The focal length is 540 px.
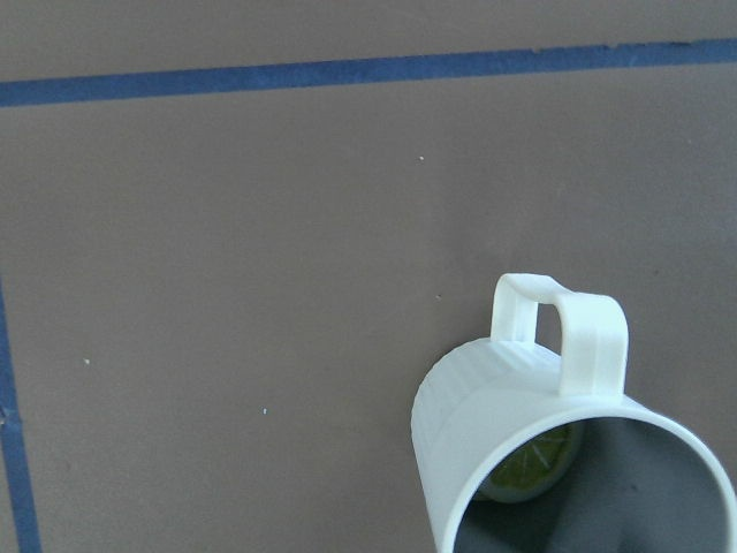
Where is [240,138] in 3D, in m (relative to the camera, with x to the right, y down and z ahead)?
(-0.053, -0.058, 0.222)

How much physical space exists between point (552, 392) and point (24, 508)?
0.231 m

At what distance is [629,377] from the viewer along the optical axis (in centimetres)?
24.1

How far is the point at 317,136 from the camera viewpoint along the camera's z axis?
223 millimetres

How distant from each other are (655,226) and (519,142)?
0.071m

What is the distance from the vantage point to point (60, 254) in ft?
0.735

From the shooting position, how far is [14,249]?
0.223 meters

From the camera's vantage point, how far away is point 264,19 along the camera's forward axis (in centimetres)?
21.7

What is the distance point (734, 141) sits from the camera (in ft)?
0.755

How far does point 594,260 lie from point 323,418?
0.138 m

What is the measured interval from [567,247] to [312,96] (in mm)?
126

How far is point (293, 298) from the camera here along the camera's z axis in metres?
0.231

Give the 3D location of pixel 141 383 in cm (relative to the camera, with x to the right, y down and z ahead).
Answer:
(-9.9, 4.5, 23.2)

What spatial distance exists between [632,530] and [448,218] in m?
0.136

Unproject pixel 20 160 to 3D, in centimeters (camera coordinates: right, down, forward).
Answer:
(-14.3, -4.9, 21.9)

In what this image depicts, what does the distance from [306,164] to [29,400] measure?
0.157 meters

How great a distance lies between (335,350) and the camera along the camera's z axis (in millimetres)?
234

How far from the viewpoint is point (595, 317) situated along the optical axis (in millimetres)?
162
